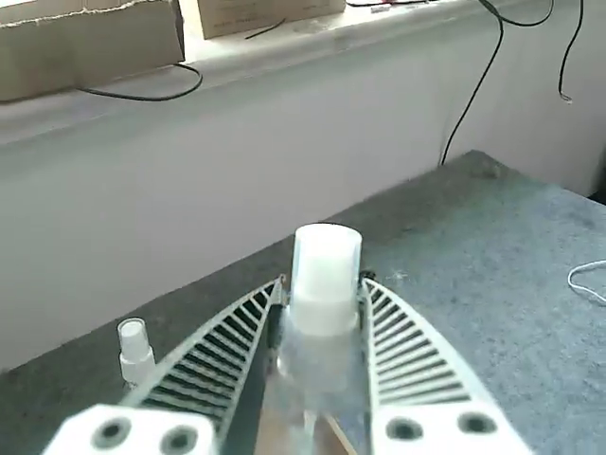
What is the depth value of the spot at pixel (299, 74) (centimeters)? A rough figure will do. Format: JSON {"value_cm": 49}
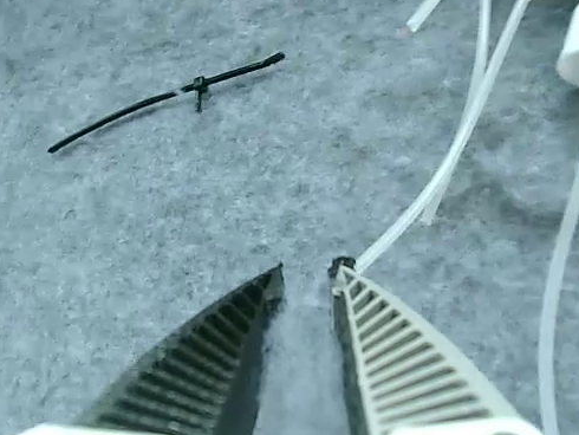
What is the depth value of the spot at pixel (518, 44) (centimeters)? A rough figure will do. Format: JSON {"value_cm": 15}
